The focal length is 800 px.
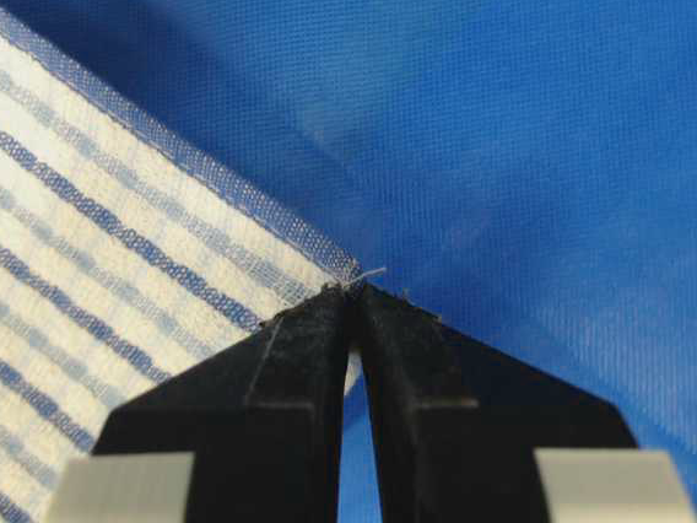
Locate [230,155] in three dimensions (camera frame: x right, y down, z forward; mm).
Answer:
(-31, -28, 208)

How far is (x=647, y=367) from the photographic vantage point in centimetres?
19.5

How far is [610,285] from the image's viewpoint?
0.643 feet

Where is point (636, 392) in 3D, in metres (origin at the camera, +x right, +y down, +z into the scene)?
(0.070, 0.032, 0.196)

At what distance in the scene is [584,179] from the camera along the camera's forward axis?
196 millimetres

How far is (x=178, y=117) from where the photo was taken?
20.9 centimetres

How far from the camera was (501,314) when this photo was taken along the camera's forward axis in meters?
0.201

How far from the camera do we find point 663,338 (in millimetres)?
194

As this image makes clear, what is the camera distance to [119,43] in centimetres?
21.1

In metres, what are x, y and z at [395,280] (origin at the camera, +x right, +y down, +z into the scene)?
(0.012, 0.005, 0.205)

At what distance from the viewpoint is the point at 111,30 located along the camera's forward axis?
21.1cm

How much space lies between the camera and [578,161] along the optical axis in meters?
0.196
